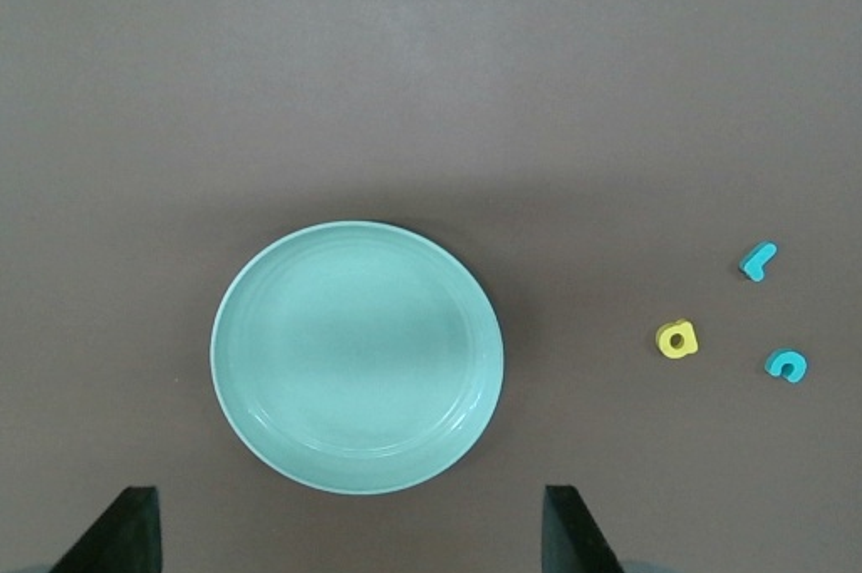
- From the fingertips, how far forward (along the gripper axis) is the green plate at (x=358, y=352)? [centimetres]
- About 29.2 cm.
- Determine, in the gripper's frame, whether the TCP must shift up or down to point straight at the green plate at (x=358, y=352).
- Down.
